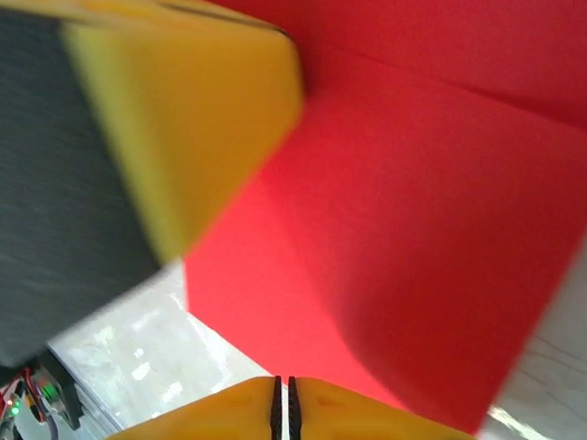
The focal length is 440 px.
<question>Please tell me the depth of the spot at pixel column 300, row 353 as seen from the camera.</question>
<answer>About 11.8 centimetres</answer>
<question>How far apart, point to point, are the spot at pixel column 300, row 353 and the spot at pixel column 480, row 185?</question>
<answer>About 7.0 centimetres</answer>
<question>Where along the depth axis is the spot at pixel column 359, row 111, counting from the camera?</question>
<answer>About 7.8 centimetres</answer>
